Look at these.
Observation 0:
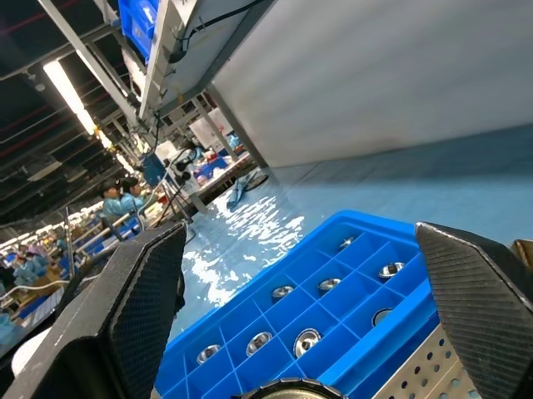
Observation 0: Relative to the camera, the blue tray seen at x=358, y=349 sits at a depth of 0.234 metres.
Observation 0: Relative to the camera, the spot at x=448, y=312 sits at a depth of 0.086 metres.
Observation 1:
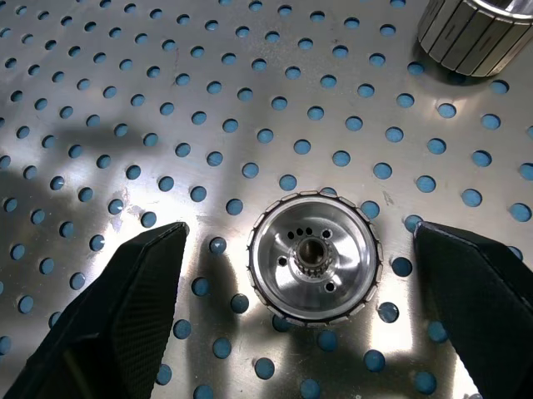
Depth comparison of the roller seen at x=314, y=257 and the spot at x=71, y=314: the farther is the roller seen at x=314, y=257.
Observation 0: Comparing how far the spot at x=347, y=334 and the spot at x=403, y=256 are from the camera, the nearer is the spot at x=347, y=334.
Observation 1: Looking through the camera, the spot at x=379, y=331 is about 0.101 metres away.
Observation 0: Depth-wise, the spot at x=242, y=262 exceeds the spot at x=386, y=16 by 0.167 metres.
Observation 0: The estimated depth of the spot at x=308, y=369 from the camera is 0.282 metres.
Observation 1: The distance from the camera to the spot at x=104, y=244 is 0.124 metres.
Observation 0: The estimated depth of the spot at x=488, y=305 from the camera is 0.071 metres.
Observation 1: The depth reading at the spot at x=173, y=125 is 0.137 metres.
